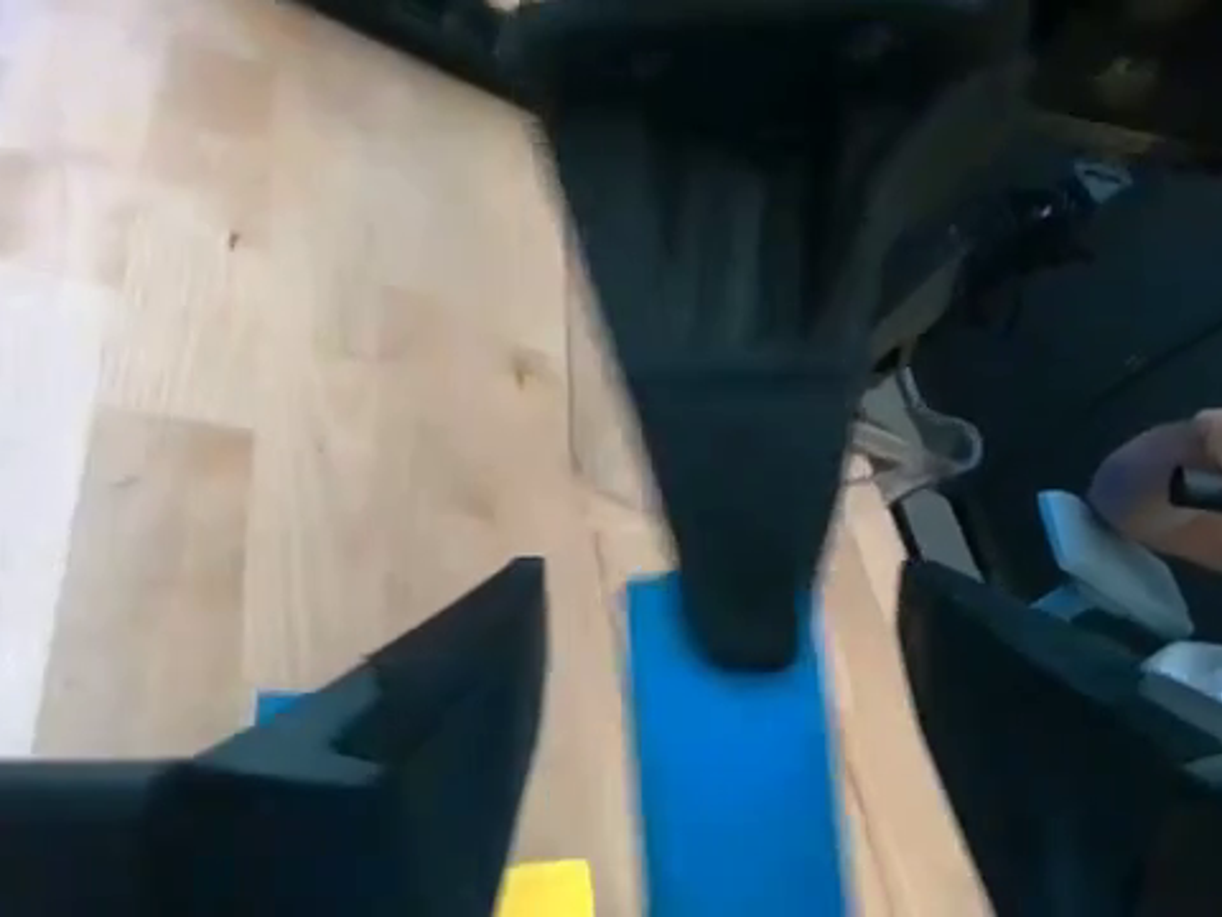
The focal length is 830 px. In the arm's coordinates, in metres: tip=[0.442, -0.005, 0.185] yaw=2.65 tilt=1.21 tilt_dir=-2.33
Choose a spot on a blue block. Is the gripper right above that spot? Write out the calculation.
Blue block: pixel (729, 727)
Going straight down, the gripper lands at: (724, 610)
Offset right in the picture ≈ 0.000 m
Offset up in the picture ≈ -0.016 m
Picture right, in the arm's axes = (cos(yaw), sin(yaw)) = (cos(2.65), sin(2.65)) = (-0.882, 0.472)
Picture up, in the arm's axes = (-sin(yaw), cos(yaw)) = (-0.472, -0.882)
Move = offset right × picture right + offset up × picture up = 0.000 × (-0.882, 0.472) + (-0.016) × (-0.472, -0.882) = (0.008, 0.014) m
Goal = tip + move = (0.442, -0.005) + (0.008, 0.014) = (0.450, 0.009) m
Distance to move = √(0.008² + 0.014²) = 0.016 m
Lined up (within 0.02 m)? 0.016 < 0.02, so yes
